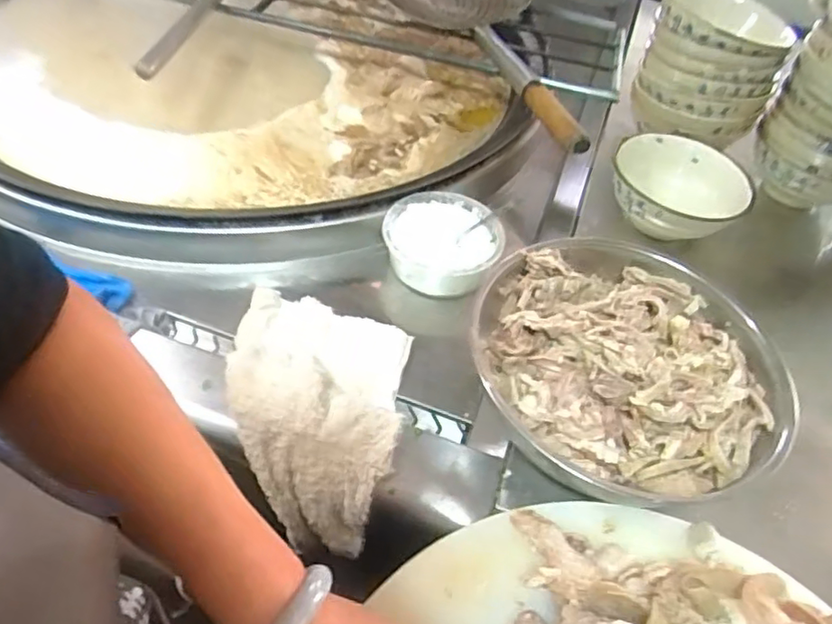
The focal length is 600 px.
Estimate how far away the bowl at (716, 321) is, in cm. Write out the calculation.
Opposite edges: (477, 372), (788, 372)
Physical span ≈ 26.4 cm
Span in pixels = 788 - 477 = 311 px
Depth = focal length · physical span / span in pixels = 600 · 26.4 / 311 = 50.9 cm
